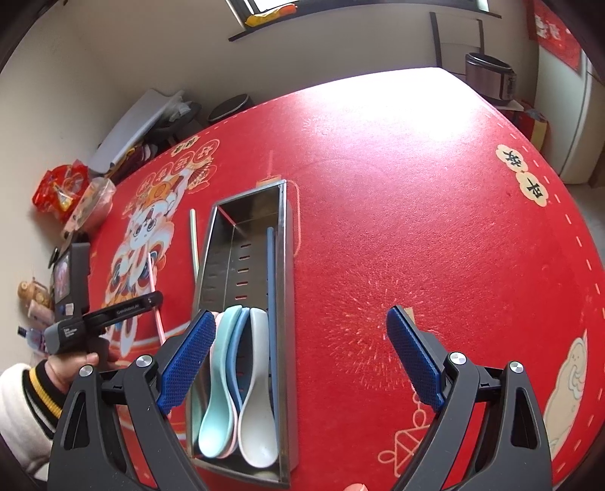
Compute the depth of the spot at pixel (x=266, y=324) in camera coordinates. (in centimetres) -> The spot at pixel (x=266, y=324) lies at roughly 19.7cm from the camera.
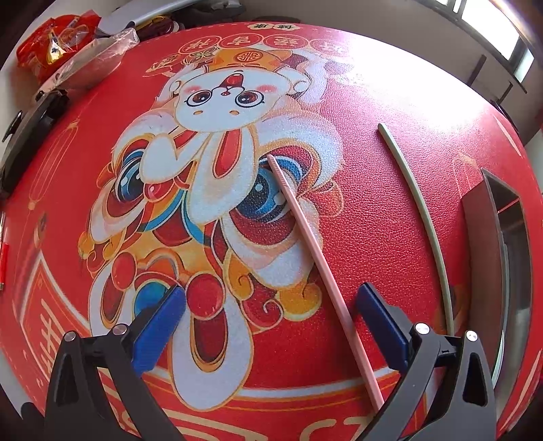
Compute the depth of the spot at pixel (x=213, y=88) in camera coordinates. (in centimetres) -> The spot at pixel (x=213, y=88) lies at roughly 17.8cm from the camera.
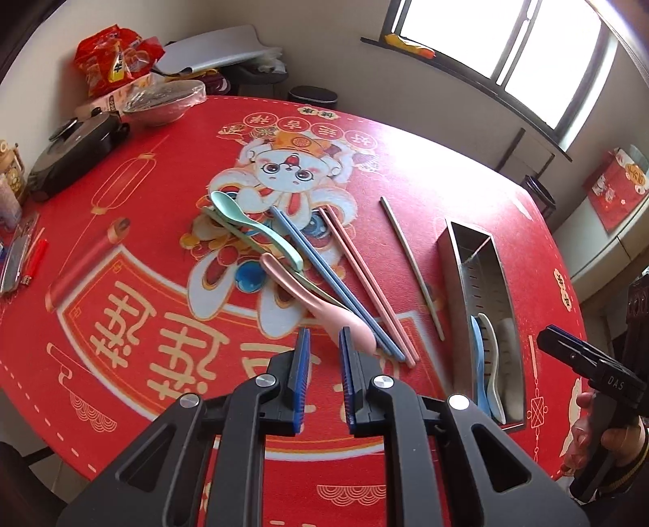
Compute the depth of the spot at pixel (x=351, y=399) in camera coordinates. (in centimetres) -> The spot at pixel (x=351, y=399) lies at roughly 7.4cm from the camera.
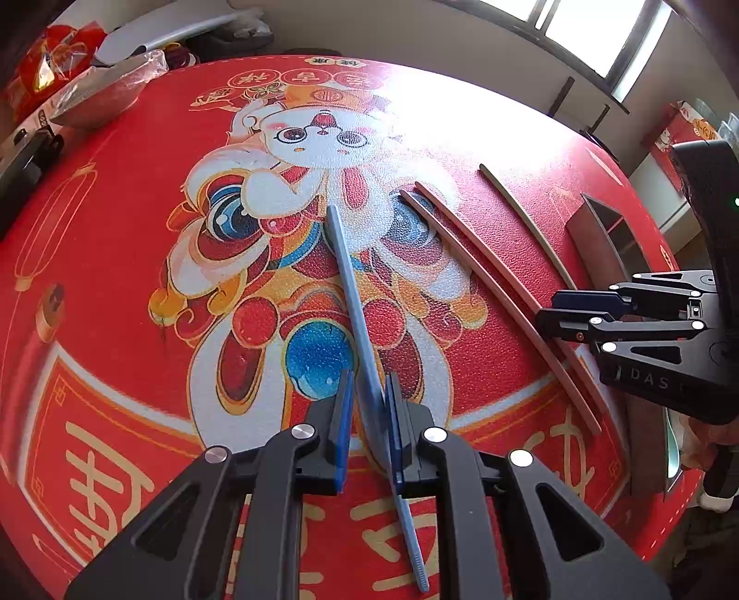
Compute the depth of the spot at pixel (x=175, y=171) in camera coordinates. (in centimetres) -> The spot at pixel (x=175, y=171) lies at roughly 17.0cm from the camera.
